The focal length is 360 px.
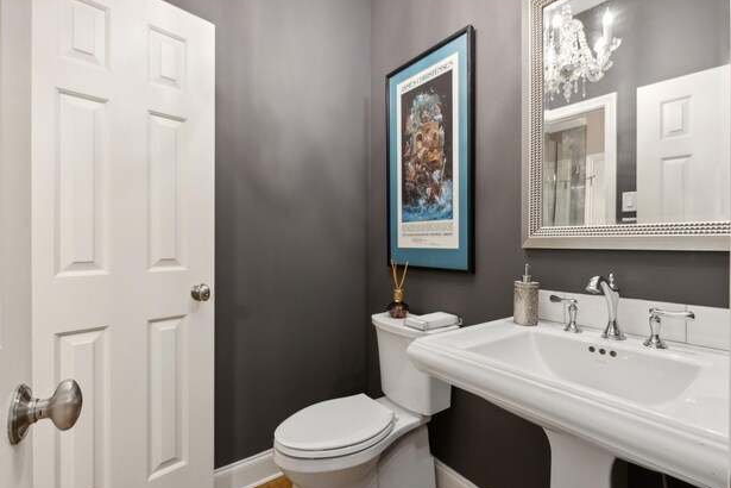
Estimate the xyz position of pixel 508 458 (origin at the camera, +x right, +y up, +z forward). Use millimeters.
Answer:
(532, -800, 1330)

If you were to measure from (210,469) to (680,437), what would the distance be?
1568 millimetres

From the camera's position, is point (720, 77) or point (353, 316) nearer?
point (720, 77)

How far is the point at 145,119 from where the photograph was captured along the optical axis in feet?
4.21

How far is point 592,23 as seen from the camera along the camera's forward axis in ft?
3.63

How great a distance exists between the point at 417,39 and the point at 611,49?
0.92 m

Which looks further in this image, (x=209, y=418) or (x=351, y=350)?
(x=351, y=350)

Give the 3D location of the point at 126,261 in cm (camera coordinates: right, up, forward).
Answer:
(-82, -6, 124)

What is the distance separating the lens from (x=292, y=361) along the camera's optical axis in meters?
1.81

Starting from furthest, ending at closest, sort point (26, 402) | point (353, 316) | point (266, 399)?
1. point (353, 316)
2. point (266, 399)
3. point (26, 402)

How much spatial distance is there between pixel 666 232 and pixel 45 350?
1.82 meters

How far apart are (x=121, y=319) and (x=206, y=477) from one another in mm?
734

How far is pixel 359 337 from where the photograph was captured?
2048 millimetres

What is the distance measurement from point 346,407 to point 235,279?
74 centimetres

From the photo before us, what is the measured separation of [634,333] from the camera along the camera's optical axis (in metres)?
1.01

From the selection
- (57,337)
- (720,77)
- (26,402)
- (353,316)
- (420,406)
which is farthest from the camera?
(353,316)

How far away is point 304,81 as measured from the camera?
72.1 inches

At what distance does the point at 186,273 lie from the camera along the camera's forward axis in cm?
138

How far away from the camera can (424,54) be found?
1.66 metres

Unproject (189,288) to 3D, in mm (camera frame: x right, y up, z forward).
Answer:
(-677, -172, 1393)

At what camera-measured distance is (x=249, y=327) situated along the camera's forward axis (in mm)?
1665

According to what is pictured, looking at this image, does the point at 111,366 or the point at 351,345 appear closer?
the point at 111,366

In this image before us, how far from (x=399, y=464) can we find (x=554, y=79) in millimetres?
1560
